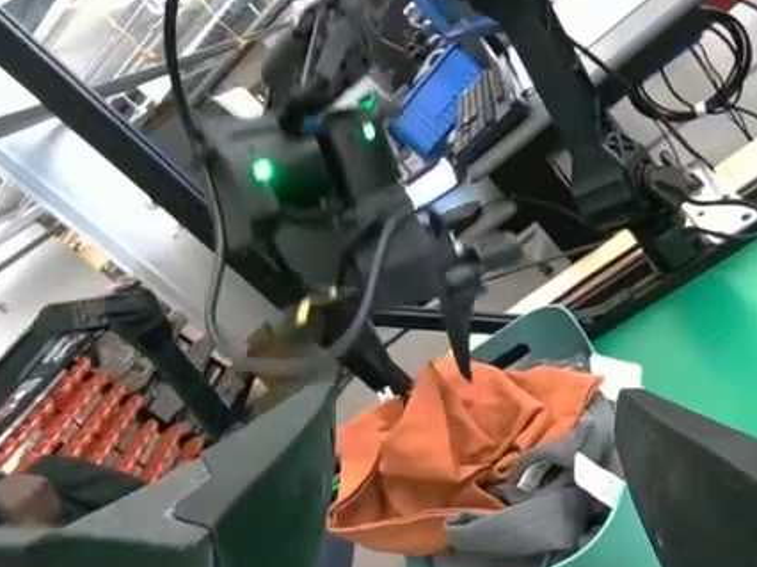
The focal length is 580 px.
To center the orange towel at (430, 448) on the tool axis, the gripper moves 0.2 inches to the left and 7.6 inches down.
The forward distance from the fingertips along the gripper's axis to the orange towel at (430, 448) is 10.8 inches.
